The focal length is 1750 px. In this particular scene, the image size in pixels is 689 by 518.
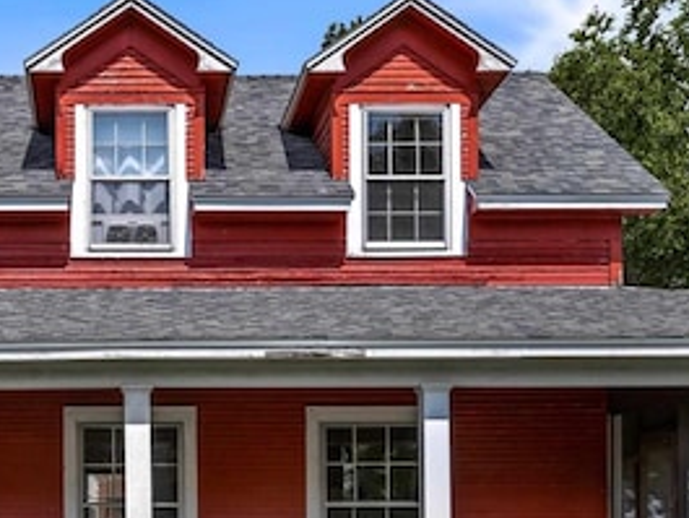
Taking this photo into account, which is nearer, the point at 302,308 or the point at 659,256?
the point at 302,308

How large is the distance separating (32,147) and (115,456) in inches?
137

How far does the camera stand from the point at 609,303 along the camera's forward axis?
15.1 metres

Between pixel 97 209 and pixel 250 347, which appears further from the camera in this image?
pixel 97 209

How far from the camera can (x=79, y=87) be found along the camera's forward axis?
16.3m

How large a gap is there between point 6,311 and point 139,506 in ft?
7.37

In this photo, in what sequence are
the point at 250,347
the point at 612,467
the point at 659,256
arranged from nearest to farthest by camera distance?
1. the point at 250,347
2. the point at 612,467
3. the point at 659,256

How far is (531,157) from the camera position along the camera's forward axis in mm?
17234

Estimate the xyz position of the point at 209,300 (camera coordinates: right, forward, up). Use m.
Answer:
(-1.16, 14.94, -0.35)

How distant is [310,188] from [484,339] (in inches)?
141

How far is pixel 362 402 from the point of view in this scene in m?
15.8

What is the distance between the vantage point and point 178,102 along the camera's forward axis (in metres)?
16.3

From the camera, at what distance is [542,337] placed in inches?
521

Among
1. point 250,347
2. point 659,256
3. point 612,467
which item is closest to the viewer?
point 250,347

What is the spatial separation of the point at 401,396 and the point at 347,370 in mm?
2628

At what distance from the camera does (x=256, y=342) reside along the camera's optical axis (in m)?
13.1

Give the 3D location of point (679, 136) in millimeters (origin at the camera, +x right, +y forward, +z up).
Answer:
(5040, 26959, 1825)

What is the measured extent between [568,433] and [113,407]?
4134 mm

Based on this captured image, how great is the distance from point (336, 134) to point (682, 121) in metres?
11.8

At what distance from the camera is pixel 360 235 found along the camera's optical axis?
53.7 feet

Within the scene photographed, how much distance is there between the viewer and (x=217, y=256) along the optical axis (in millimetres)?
16245

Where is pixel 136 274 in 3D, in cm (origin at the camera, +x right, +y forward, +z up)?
(-191, 1604, -14)
